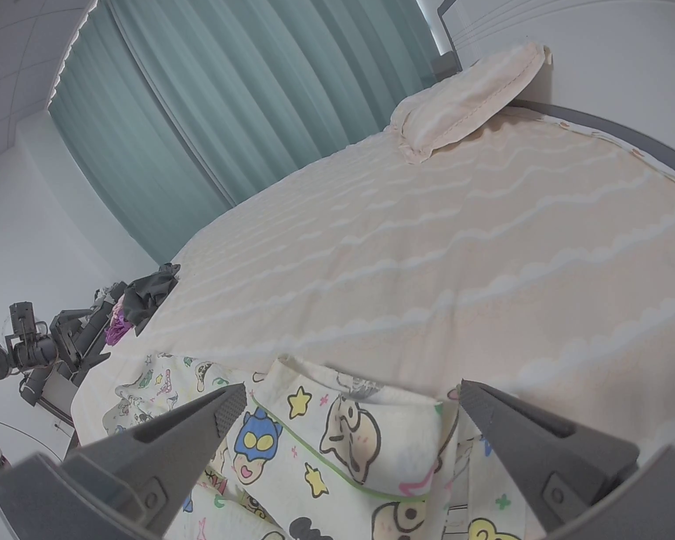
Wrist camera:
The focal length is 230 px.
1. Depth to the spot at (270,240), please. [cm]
~52.7 centimetres
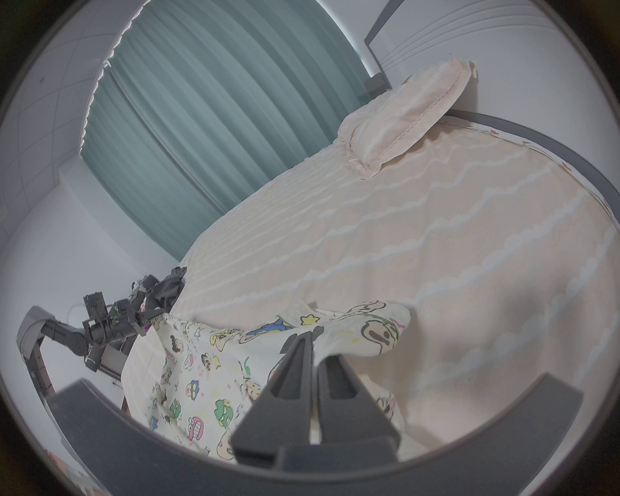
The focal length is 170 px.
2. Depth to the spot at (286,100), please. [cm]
~95.5 centimetres
